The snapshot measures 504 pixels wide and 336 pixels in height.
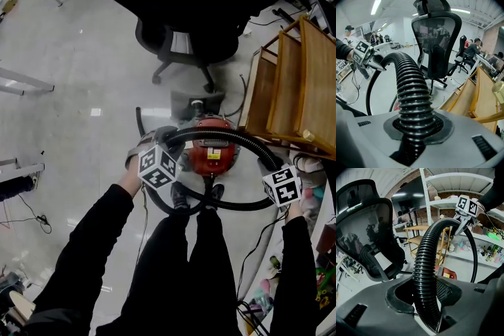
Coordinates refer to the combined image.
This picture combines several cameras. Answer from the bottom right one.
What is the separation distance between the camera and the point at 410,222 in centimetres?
118.6

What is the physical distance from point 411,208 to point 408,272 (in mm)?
1377

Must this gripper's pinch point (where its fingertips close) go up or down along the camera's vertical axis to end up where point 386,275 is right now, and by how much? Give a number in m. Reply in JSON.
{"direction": "down", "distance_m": 0.176}

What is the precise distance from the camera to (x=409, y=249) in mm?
1569

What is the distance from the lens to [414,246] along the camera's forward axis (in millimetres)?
1603

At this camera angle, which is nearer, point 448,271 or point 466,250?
point 448,271

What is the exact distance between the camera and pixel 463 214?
0.146 meters

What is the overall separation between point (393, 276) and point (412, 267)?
0.513m

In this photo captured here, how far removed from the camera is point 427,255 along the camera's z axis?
8.4cm

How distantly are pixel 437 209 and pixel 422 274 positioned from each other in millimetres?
1498

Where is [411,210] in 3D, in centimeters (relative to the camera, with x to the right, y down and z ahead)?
(-21.4, -100.2, 97.9)

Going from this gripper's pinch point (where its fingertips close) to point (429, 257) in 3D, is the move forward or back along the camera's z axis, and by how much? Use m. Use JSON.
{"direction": "back", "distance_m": 0.026}

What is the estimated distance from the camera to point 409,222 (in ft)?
3.980

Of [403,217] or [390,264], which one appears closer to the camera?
[390,264]

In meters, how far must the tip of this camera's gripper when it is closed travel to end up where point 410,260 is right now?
1.063

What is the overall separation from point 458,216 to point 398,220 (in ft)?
6.829

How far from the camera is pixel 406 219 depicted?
1.642 metres

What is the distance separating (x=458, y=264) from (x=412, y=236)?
1922mm

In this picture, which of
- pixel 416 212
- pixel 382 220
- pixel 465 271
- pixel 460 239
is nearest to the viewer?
pixel 382 220

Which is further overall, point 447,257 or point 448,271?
point 447,257

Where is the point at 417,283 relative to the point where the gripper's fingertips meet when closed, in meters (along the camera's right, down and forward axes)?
(-0.019, -0.001, -0.034)

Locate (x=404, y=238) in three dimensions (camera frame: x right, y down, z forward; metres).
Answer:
(-0.736, -0.637, 2.306)

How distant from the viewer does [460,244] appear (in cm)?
85.4

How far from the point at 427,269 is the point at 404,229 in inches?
94.38

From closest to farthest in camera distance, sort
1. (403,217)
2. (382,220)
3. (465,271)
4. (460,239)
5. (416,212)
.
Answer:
(382,220), (465,271), (460,239), (416,212), (403,217)

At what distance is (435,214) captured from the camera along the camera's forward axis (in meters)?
1.096

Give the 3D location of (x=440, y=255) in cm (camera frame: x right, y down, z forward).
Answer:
(24.5, 4.6, 57.5)
